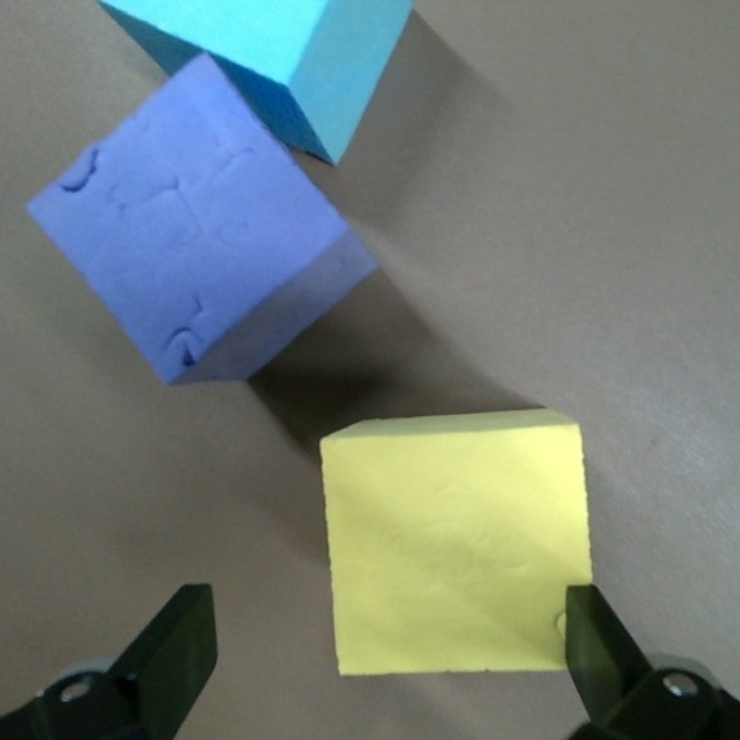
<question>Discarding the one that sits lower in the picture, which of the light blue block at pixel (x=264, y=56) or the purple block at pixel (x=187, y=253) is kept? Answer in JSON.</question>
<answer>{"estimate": "the light blue block"}</answer>
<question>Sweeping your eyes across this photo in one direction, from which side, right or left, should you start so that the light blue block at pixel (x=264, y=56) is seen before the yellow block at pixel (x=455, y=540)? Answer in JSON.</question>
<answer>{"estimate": "left"}</answer>
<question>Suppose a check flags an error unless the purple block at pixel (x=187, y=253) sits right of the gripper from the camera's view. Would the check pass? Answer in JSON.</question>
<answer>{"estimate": "no"}</answer>
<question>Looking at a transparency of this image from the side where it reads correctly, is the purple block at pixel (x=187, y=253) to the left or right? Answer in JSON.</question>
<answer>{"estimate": "left"}</answer>
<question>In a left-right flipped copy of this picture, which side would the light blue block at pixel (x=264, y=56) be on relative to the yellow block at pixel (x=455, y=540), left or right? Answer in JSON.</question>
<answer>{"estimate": "right"}</answer>
